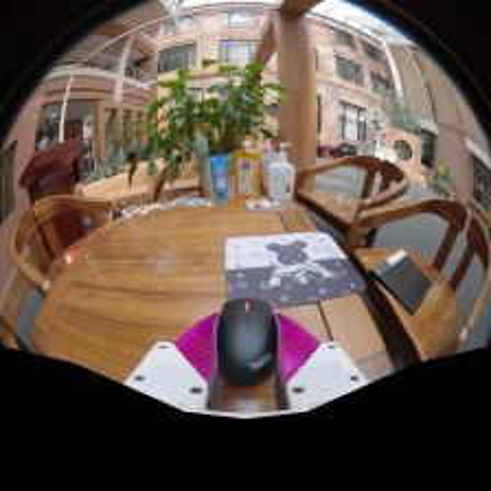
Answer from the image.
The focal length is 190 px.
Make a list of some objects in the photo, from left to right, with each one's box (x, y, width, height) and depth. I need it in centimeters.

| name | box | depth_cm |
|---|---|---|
| wooden chair | [77, 160, 122, 44] | 167.8 |
| blue tube | [208, 153, 22, 49] | 58.5 |
| bear print mouse pad | [226, 232, 140, 75] | 34.6 |
| yellow liquid bottle | [235, 136, 26, 66] | 57.1 |
| white pump bottle | [267, 142, 29, 60] | 60.9 |
| wooden chair | [296, 156, 114, 79] | 101.8 |

